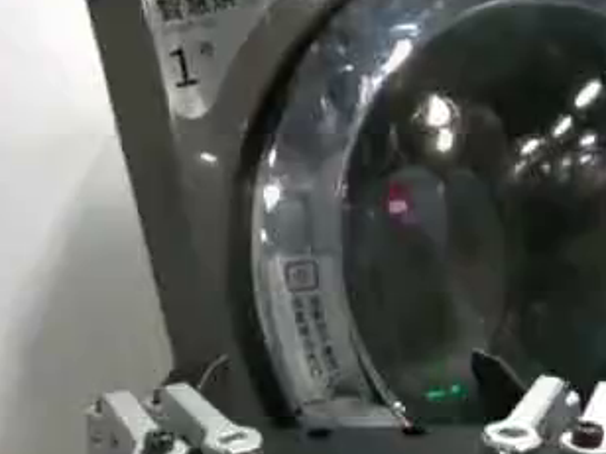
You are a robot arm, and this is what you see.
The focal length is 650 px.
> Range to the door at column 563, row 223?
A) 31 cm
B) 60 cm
B)
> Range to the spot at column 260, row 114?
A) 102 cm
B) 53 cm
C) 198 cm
B)
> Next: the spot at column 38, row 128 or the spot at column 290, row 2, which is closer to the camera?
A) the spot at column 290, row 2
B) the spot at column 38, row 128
A)
